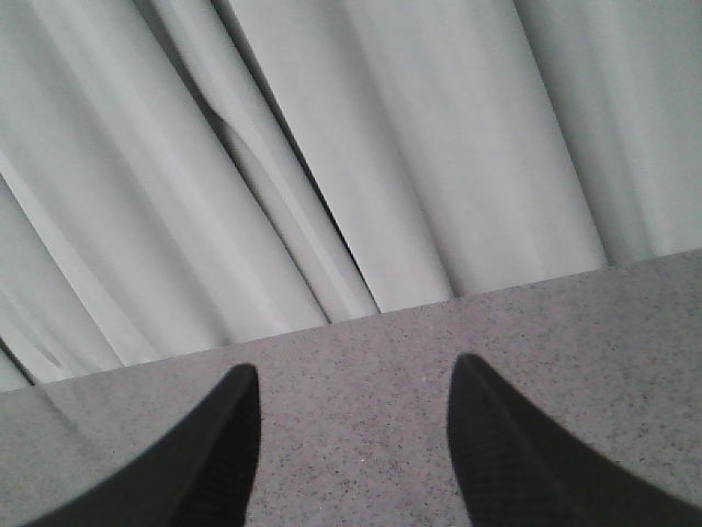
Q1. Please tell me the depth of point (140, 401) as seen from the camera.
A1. 74.8cm

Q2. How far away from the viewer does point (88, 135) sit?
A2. 67.4cm

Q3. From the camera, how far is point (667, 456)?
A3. 36.2cm

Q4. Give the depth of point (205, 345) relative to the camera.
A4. 79.0cm

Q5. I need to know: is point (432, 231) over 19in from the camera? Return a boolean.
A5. true

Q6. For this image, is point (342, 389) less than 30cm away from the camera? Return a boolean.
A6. false

